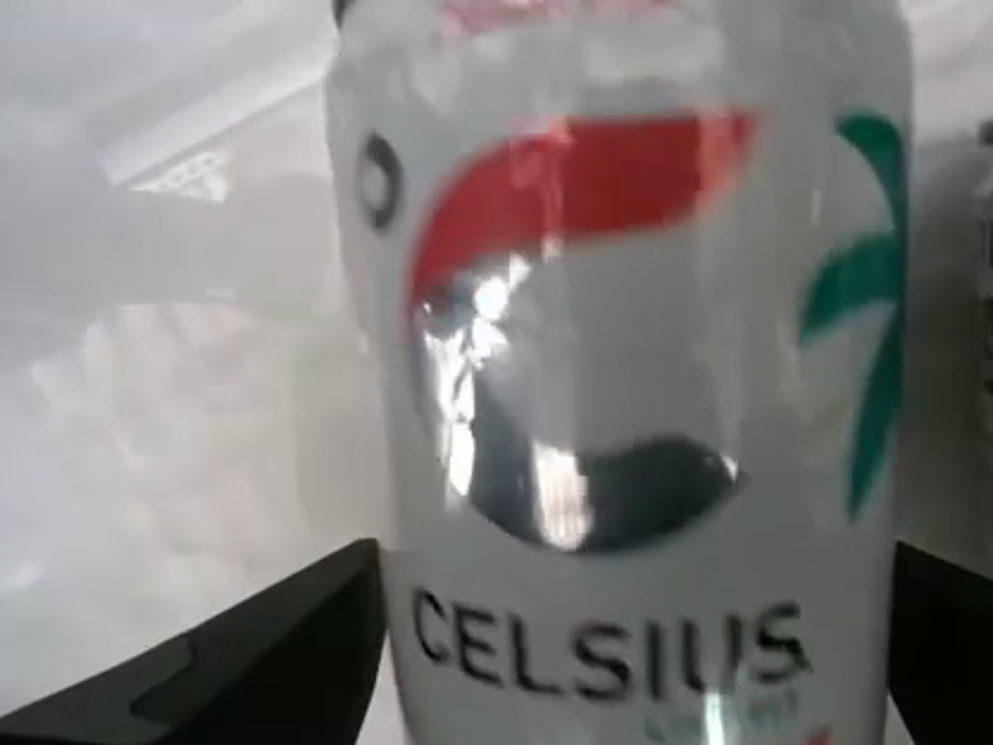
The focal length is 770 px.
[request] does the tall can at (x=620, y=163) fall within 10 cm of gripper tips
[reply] Yes
